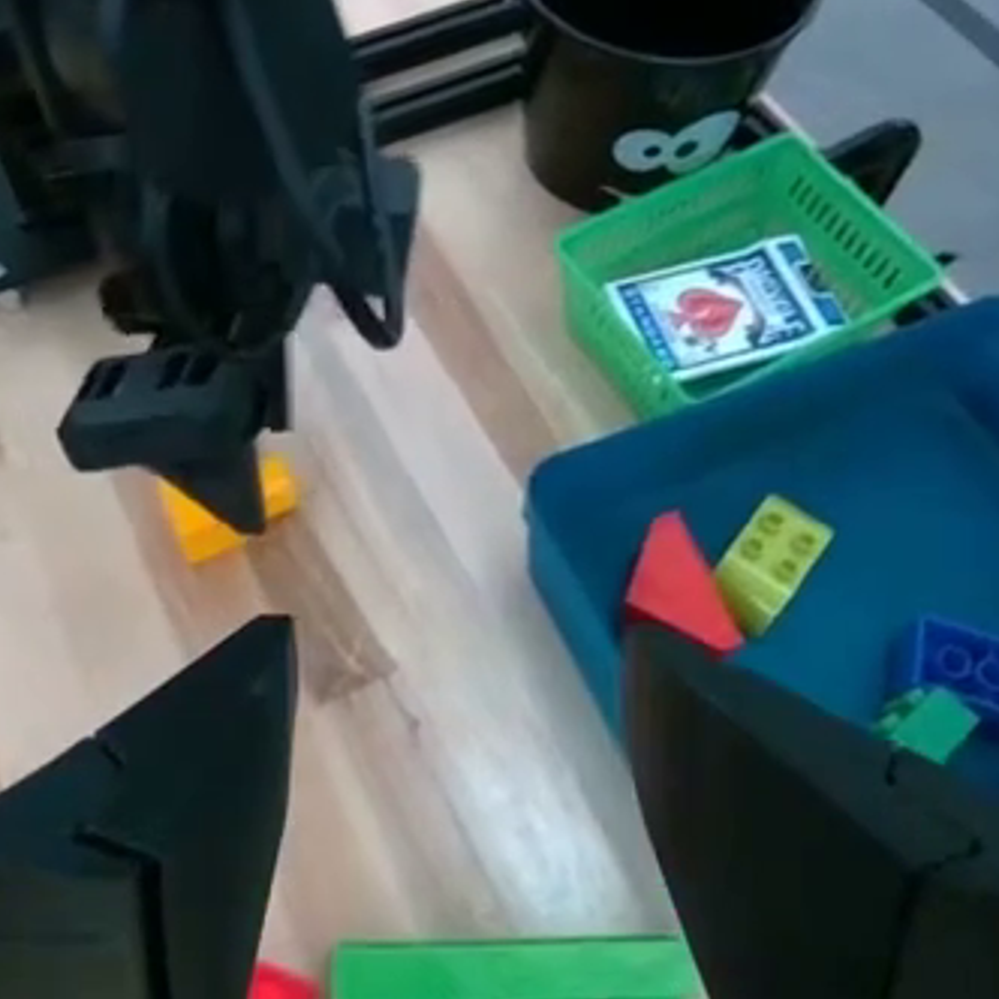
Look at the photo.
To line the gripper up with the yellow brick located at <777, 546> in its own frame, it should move 0.168 metres to the right and 0.116 metres down.
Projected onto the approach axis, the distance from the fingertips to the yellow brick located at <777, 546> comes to 0.295 metres.
